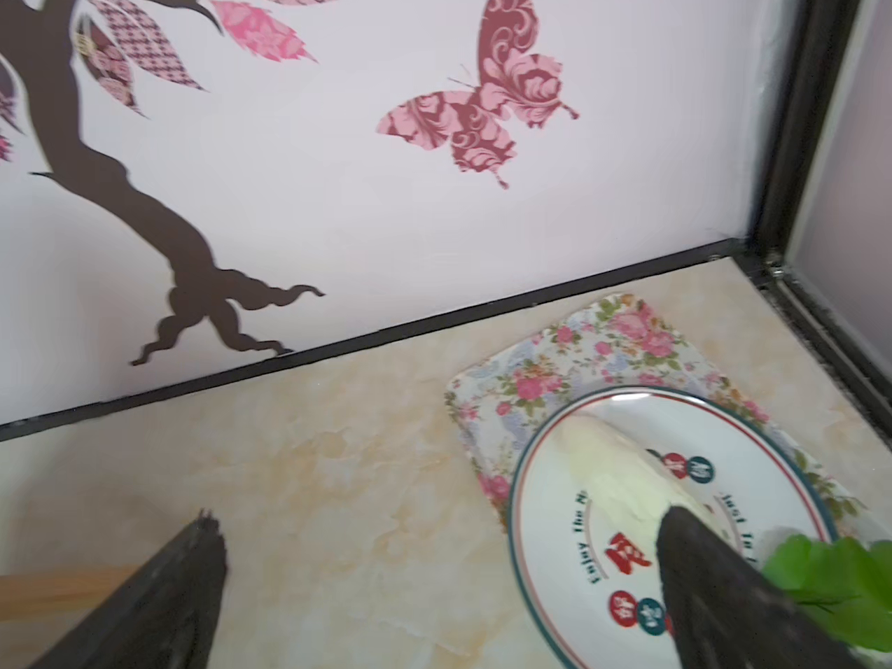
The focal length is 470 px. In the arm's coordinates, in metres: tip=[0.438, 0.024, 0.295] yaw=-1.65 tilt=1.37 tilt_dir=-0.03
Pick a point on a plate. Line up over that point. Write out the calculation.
Plate: at (591, 588)
Spot straight below the gripper: below the image
Gap right in the image ≈ 0.032 m
Gap up in the image ≈ 0.083 m
Image right, in the arm's axes = (cos(yaw), sin(yaw)) = (cos(-1.65), sin(-1.65)) = (-0.079, -0.997)
Image up, in the arm's axes = (-sin(yaw), cos(yaw)) = (0.997, -0.079)
Move = gap right · image right + gap up · image up = 0.032 · (-0.079, -0.997) + 0.083 · (0.997, -0.079) = (0.080, -0.038) m
Target = tip + move = (0.438, 0.024) + (0.080, -0.038) = (0.518, -0.014) m
Distance to move = √(0.080² + (-0.038)²) = 0.089 m
Lined up to begin with (within 0.02 m)? 0.089 ≥ 0.02, so no
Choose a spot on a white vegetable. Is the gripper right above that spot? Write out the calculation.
White vegetable: at (633, 488)
Spot straight below the gripper: below the image
Gap right in the image ≈ 0.070 m
Gap up in the image ≈ 0.118 m
Image right, in the arm's axes = (cos(yaw), sin(yaw)) = (cos(-1.65), sin(-1.65)) = (-0.079, -0.997)
Image up, in the arm's axes = (-sin(yaw), cos(yaw)) = (0.997, -0.079)
Move = gap right · image right + gap up · image up = 0.070 · (-0.079, -0.997) + 0.118 · (0.997, -0.079) = (0.112, -0.079) m
Target = tip + move = (0.438, 0.024) + (0.112, -0.079) = (0.550, -0.055) m
Distance to move = √(0.112² + (-0.079)²) = 0.137 m
Lined up (within 0.02 m)? 0.137 ≥ 0.02, so no
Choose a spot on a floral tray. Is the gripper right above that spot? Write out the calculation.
Floral tray: at (614, 343)
Spot straight below the gripper: below the image
Gap right in the image ≈ 0.099 m
Gap up in the image ≈ 0.273 m
Image right, in the arm's axes = (cos(yaw), sin(yaw)) = (cos(-1.65), sin(-1.65)) = (-0.079, -0.997)
Image up, in the arm's axes = (-sin(yaw), cos(yaw)) = (0.997, -0.079)
Move = gap right · image right + gap up · image up = 0.099 · (-0.079, -0.997) + 0.273 · (0.997, -0.079) = (0.264, -0.120) m
Target = tip + move = (0.438, 0.024) + (0.264, -0.120) = (0.702, -0.096) m
Distance to move = √(0.264² + (-0.120)²) = 0.290 m
Lined up (within 0.02 m)? 0.290 ≥ 0.02, so no
